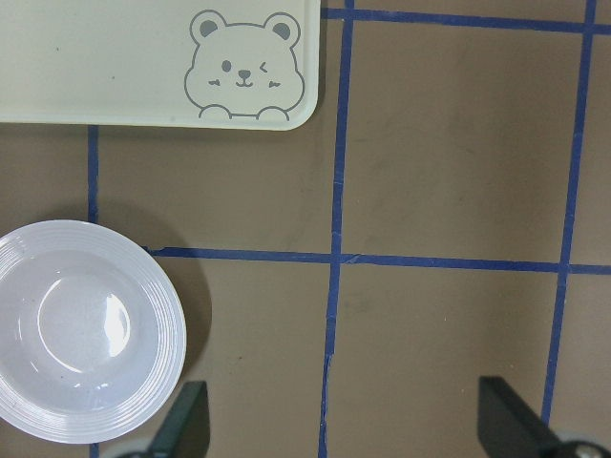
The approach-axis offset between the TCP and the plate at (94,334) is 0.29 metres.
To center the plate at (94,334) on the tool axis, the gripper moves 0.23 metres to the left and 0.08 metres down.
